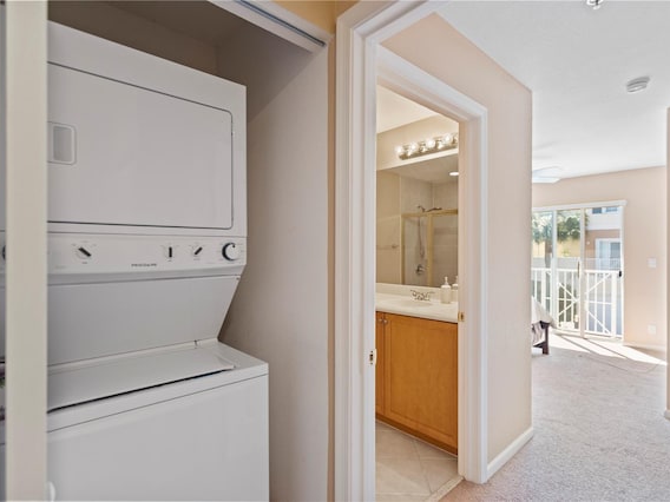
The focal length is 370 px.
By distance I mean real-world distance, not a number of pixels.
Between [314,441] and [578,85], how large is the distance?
107 inches

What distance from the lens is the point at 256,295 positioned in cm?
166

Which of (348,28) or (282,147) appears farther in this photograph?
(282,147)

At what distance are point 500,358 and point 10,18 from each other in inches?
92.6

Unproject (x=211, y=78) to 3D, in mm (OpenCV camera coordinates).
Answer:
(-406, -571, 1238)

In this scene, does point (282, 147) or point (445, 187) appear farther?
point (445, 187)

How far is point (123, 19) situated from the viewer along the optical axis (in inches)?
63.1

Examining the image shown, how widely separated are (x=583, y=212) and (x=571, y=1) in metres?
4.76

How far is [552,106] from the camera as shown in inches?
112

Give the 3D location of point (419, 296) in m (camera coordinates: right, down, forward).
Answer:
(0.73, 0.39, 3.19)

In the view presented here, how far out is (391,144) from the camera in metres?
3.47

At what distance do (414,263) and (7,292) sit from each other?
3.07m

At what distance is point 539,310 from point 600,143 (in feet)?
6.26

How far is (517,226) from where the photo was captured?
7.52 feet

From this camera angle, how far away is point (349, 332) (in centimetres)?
123

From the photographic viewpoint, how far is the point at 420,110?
2923mm

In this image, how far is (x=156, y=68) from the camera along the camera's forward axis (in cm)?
113

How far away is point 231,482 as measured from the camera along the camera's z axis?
3.73 feet

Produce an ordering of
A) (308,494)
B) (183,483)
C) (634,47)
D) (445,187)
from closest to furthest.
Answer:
(183,483)
(308,494)
(634,47)
(445,187)

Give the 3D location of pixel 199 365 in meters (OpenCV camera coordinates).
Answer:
(-0.43, 0.37, 1.21)

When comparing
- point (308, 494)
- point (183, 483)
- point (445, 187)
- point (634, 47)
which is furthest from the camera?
point (445, 187)

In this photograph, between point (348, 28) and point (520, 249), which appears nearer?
point (348, 28)

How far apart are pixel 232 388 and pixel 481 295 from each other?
1377 mm
